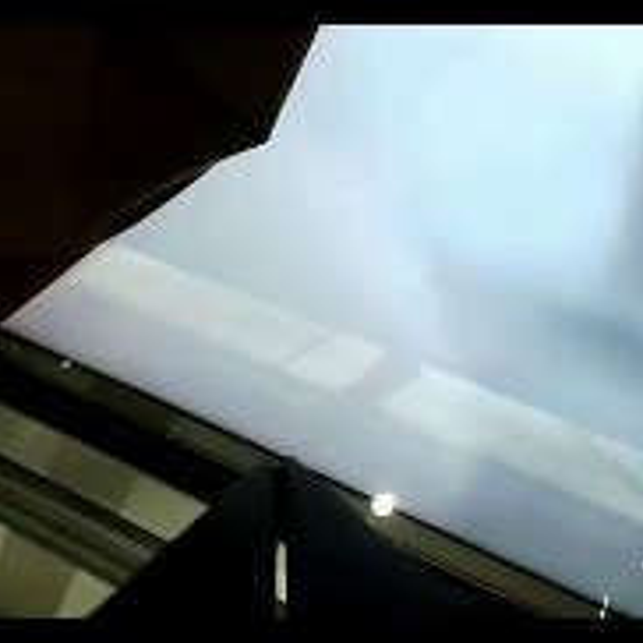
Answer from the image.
**Question:** Judge whether the spot at pixel (287, 538) lies more than 36 cm away from the camera. Yes or no?
**Answer:** No

**Question:** What's the distance between the spot at pixel (217, 355) and the spot at pixel (326, 355)? Reply in plain English.
**Answer:** In the real scene, the spot at pixel (217, 355) and the spot at pixel (326, 355) are separated by 4.5 cm, point to point.

**Question:** Give the depth of the spot at pixel (217, 355) relative to the camera. Reply in plain English.
**Answer:** The estimated depth of the spot at pixel (217, 355) from the camera is 31.1 cm.

**Question:** Say the depth of the spot at pixel (457, 79). Reply in plain English.
**Answer:** The distance from the camera to the spot at pixel (457, 79) is 25.4 cm.

**Question:** 41 cm: is the spot at pixel (326, 355) farther than that from the camera? Yes or no?
**Answer:** No

**Question:** Let me know the depth of the spot at pixel (545, 104). Reply in plain English.
**Answer:** Seen from the camera, the spot at pixel (545, 104) lies at a depth of 24.8 cm.

**Question:** How much farther than the spot at pixel (612, 422) is the spot at pixel (33, 400) from the camera? Reply in plain English.
**Answer:** The spot at pixel (33, 400) is farther from the camera than the spot at pixel (612, 422) by 7.8 cm.

**Question:** how far the spot at pixel (33, 400) from the spot at pixel (612, 422)
Reply in plain English.
**Answer:** The actual distance between the spot at pixel (33, 400) and the spot at pixel (612, 422) is close to 23.2 cm.

